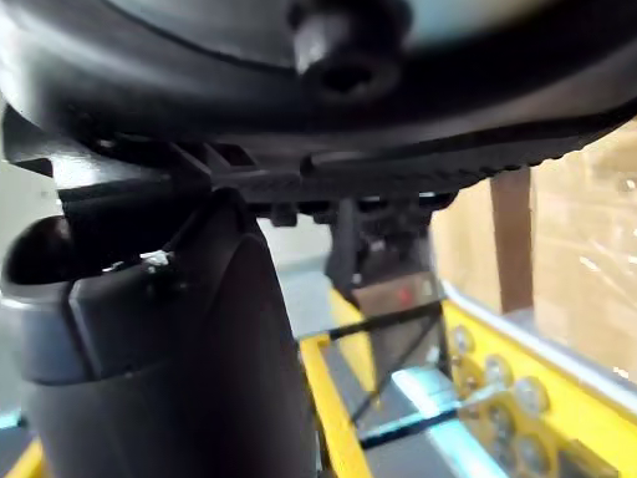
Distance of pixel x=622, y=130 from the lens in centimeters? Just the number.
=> 29
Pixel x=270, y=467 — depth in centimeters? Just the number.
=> 7
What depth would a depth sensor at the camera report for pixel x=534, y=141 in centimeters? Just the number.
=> 7
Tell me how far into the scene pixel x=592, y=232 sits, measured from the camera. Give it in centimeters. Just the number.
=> 33
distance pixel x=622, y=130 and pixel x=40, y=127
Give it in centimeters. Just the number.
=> 36
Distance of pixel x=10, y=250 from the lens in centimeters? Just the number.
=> 7
